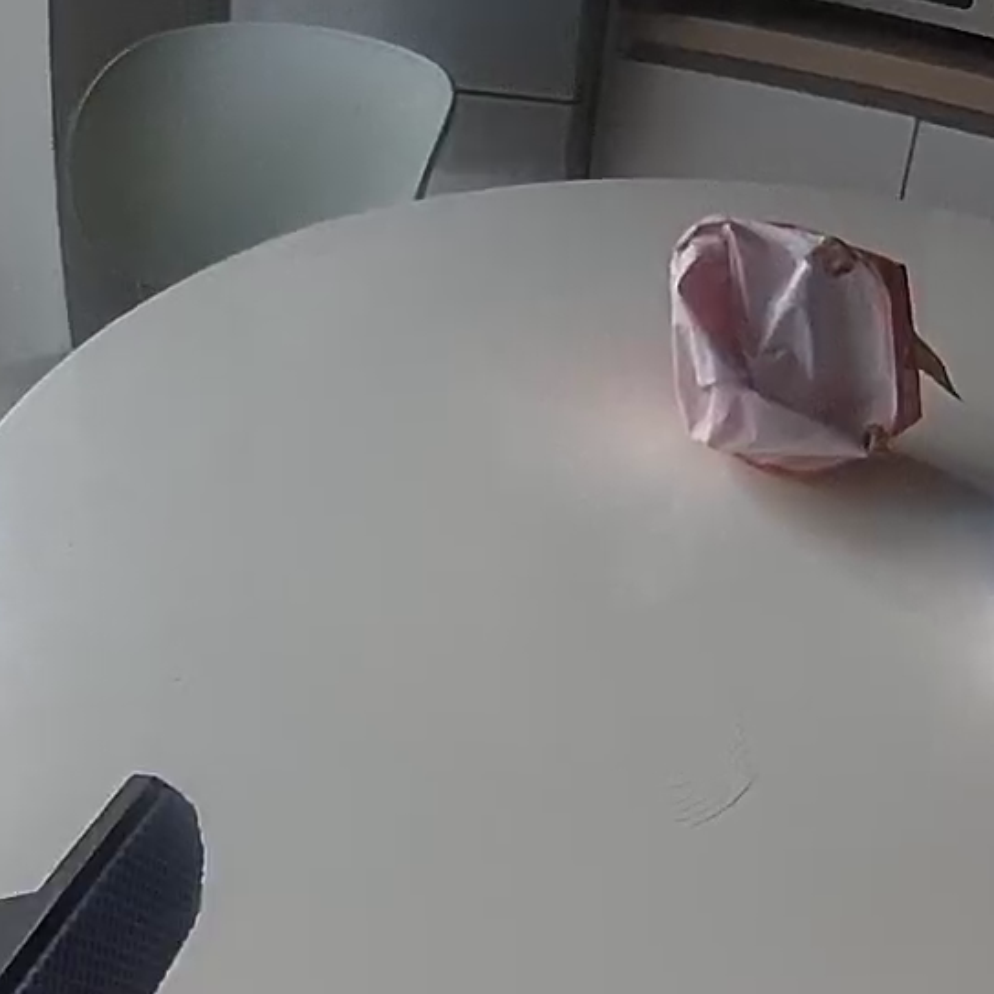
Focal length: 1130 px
1. Moving the crumpled wrapper the least distance sideways to touch a side border, which border, left or right, would it touch?
Right.
2. In a horizontally flipped print of this photo, which half, left or right, should you tell a friend to check for the crumpled wrapper?
Left.
